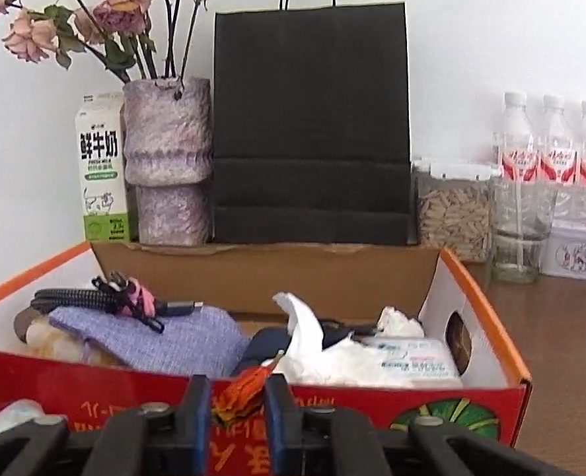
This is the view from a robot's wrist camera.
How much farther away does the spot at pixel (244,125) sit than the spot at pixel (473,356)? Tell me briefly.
Roughly 13.8 in farther from the camera.
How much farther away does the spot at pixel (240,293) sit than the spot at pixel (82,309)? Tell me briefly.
Roughly 6.6 in farther from the camera.
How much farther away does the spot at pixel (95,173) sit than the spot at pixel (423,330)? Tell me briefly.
Roughly 11.1 in farther from the camera.
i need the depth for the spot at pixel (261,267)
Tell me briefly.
It's 16.9 in away.
